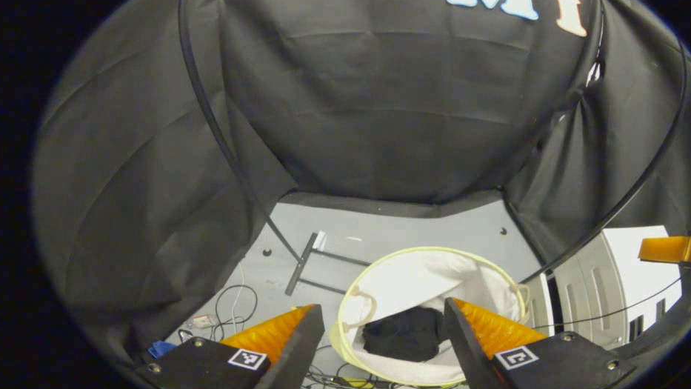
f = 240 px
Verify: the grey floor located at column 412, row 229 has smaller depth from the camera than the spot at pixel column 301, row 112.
No.
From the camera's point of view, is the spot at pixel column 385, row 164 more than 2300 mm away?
No.
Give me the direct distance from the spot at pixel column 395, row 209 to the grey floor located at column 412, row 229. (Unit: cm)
13.5 cm.
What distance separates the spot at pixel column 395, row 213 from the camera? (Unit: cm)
103.6 cm.
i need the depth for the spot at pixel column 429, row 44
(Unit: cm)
56.9 cm.
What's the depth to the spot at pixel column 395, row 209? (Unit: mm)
1049 mm.
